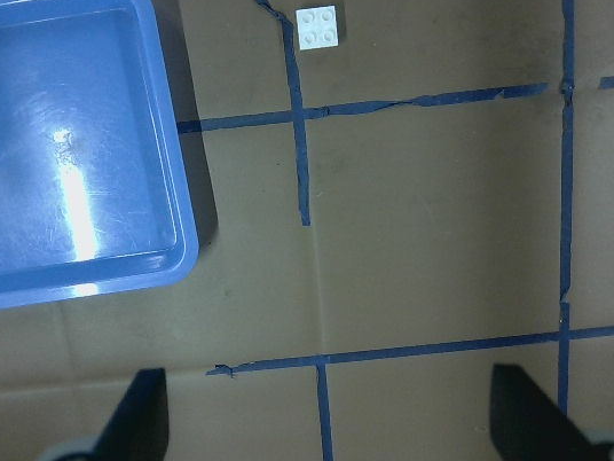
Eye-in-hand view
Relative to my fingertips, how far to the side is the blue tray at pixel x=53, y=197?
22.5 centimeters to the left
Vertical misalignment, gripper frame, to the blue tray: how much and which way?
1.7 centimeters up
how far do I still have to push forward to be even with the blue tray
about 32.5 centimeters
